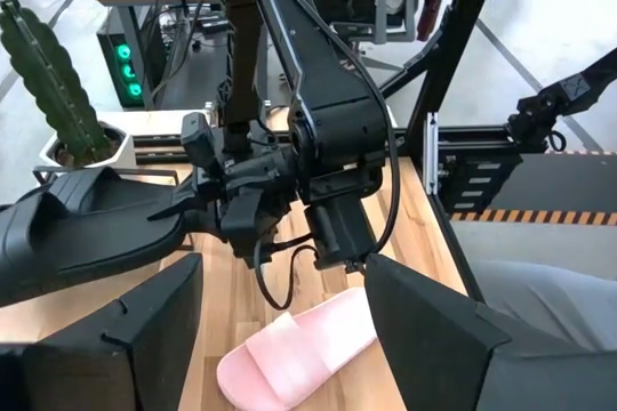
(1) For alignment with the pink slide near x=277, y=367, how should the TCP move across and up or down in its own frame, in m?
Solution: Move the gripper 0.013 m to the right and 0.302 m down.
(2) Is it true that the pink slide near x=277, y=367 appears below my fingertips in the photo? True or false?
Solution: True.
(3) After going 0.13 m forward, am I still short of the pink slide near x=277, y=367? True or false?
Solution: True.
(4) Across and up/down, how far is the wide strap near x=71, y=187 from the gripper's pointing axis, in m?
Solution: To center the wide strap near x=71, y=187 on the tool axis, the gripper moves 0.246 m to the left and 0.078 m down.
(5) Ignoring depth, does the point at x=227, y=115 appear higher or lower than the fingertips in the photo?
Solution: In the photo, the point at x=227, y=115 appears higher than the fingertips.
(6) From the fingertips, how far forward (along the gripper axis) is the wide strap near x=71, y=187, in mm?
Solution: 347 mm forward.
